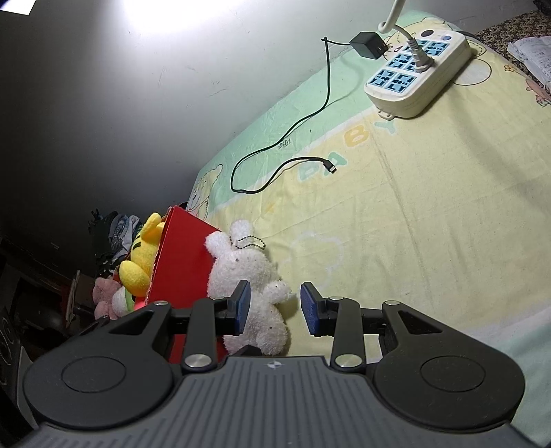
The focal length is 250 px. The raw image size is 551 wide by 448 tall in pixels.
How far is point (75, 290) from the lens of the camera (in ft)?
3.480

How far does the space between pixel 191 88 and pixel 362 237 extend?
567 millimetres

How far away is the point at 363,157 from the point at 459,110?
0.447ft

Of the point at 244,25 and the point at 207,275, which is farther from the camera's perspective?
the point at 244,25

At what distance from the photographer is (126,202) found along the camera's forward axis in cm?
95.2

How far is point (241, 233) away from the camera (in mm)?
299

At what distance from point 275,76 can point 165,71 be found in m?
0.280

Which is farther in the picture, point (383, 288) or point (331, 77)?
point (331, 77)

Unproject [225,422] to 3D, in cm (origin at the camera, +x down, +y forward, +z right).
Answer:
(3.7, 3.7, -0.9)

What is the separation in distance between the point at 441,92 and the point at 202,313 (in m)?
0.336

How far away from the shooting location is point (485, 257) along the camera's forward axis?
14.5cm

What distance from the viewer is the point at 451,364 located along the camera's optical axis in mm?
46

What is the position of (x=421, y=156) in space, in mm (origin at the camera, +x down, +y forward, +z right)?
(-70, 230, 152)

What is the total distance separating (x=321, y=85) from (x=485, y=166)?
0.387 m

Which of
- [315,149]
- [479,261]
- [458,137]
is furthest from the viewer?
[315,149]

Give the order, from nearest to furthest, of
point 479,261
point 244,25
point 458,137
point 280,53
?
1. point 479,261
2. point 458,137
3. point 244,25
4. point 280,53

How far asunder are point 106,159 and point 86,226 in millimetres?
621

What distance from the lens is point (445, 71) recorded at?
220 mm

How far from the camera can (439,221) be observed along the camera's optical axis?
19.0 cm

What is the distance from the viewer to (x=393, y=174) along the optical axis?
9.80 inches

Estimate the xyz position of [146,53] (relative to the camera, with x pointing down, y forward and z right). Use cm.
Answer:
(-41.9, 47.2, -32.0)

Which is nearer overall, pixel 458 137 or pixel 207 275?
pixel 458 137

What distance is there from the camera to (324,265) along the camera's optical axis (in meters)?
0.264
